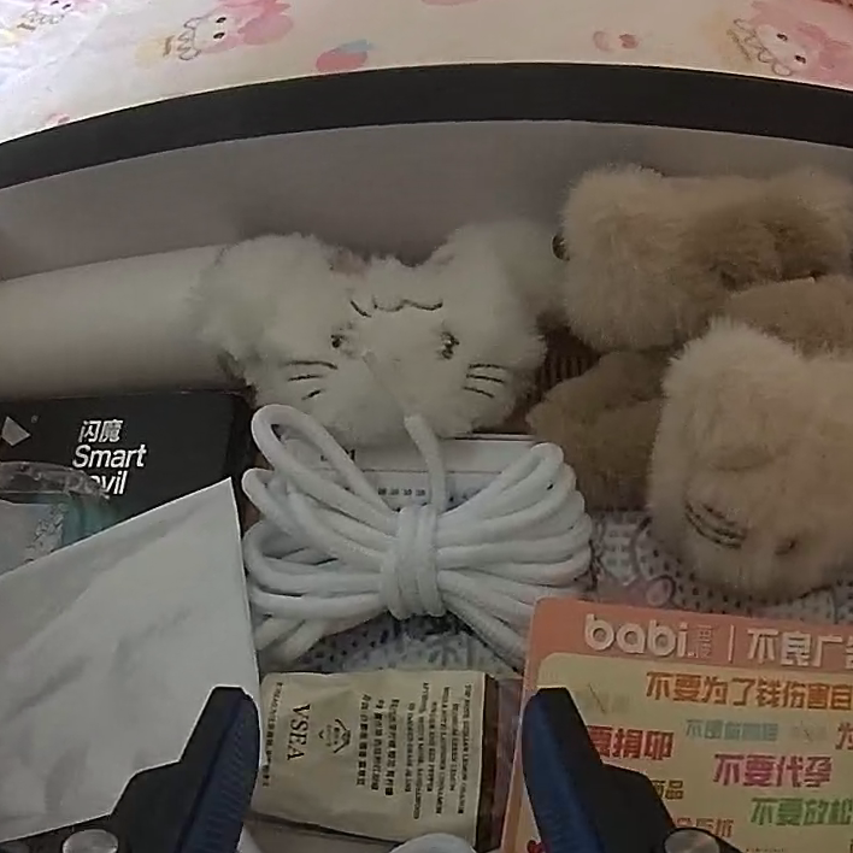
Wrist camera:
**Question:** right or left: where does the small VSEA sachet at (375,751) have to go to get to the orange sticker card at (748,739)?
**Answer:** Right.

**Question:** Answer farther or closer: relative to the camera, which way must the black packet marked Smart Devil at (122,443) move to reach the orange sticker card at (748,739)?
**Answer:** Closer.

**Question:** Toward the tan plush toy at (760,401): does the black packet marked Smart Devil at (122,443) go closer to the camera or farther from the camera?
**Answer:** Closer.

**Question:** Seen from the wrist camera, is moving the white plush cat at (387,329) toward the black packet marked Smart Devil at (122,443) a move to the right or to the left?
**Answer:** Left.

